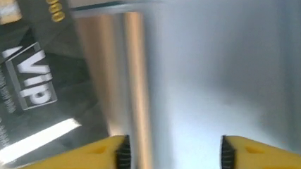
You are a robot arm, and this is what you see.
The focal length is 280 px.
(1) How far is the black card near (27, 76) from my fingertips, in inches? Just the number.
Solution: 3.3
